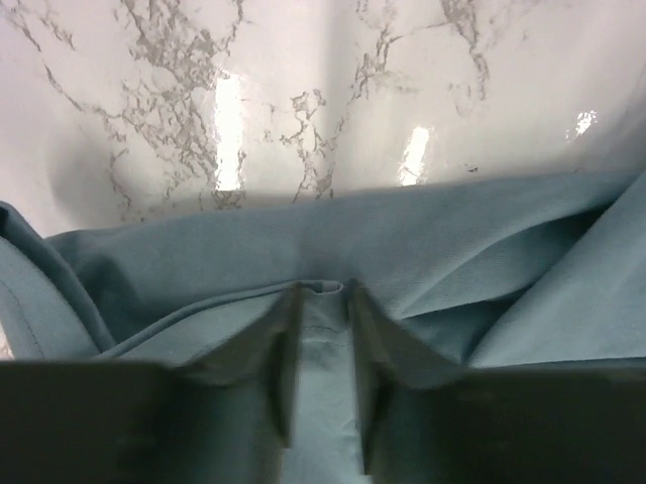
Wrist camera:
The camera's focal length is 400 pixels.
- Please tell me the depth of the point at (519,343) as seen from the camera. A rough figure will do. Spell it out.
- Fifteen centimetres
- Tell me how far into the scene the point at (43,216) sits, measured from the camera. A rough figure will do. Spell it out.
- Seventeen centimetres
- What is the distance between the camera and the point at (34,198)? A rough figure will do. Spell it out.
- Sixteen centimetres
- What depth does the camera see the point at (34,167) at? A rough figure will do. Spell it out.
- Sixteen centimetres
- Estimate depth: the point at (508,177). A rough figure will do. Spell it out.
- Sixteen centimetres
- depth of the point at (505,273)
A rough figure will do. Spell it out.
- Fifteen centimetres
